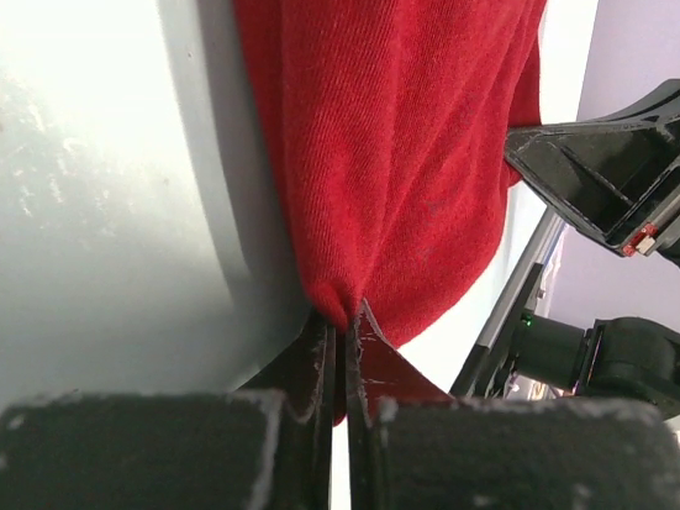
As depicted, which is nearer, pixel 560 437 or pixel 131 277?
pixel 560 437

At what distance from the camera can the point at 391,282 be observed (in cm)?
16.3

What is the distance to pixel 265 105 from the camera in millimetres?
102

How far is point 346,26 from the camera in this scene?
0.09m

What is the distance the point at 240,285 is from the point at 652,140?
0.24 meters

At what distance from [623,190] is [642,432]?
26.6cm

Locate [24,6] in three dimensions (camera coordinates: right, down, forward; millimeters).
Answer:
(-42, -33, 63)

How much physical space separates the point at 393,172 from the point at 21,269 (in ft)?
0.31

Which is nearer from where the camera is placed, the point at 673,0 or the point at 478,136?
the point at 478,136

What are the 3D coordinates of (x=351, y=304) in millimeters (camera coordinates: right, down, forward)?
(3, 12, 124)

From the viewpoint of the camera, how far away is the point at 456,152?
172 millimetres

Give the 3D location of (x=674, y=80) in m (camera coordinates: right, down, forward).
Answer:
(0.200, -0.104, 0.279)

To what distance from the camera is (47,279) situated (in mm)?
74

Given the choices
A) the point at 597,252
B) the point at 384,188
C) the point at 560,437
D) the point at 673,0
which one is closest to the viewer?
the point at 560,437

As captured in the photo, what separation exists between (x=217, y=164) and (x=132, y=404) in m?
0.07

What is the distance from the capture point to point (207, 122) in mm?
95

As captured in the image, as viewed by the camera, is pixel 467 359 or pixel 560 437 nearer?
pixel 560 437

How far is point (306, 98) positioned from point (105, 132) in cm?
3.9

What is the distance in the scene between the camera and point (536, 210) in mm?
470

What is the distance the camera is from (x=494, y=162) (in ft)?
0.68

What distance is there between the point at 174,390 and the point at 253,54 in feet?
0.24

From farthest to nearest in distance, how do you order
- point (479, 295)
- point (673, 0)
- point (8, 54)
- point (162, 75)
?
point (673, 0) → point (479, 295) → point (162, 75) → point (8, 54)

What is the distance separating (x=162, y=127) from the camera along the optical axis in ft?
0.28
